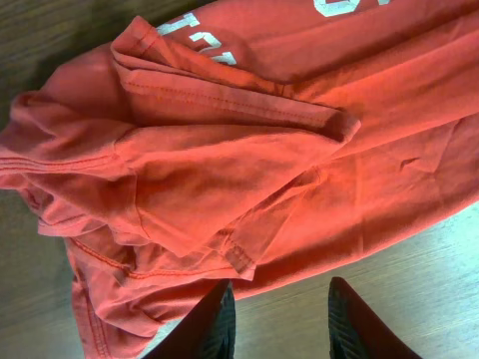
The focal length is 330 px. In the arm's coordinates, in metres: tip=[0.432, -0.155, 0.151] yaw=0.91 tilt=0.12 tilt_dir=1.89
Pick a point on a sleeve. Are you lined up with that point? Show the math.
Sleeve: at (235, 111)
Where the gripper would land: (270, 166)
Gap right in the picture ≈ -0.021 m
Gap up in the picture ≈ 0.034 m
Picture right, in the arm's axes = (cos(yaw), sin(yaw)) = (cos(0.91), sin(0.91)) = (0.614, 0.790)
Picture up, in the arm's axes = (-sin(yaw), cos(yaw)) = (-0.790, 0.614)
Move = gap right × picture right + gap up × picture up = -0.021 × (0.614, 0.790) + 0.034 × (-0.790, 0.614) = (-0.040, 0.004) m
New position = tip + move = (0.432, -0.155) + (-0.040, 0.004) = (0.392, -0.151) m
Distance to move = √((-0.040)² + 0.004²) = 0.040 m
Lined up (within 0.02 m)? 0.040 ≥ 0.02, so no
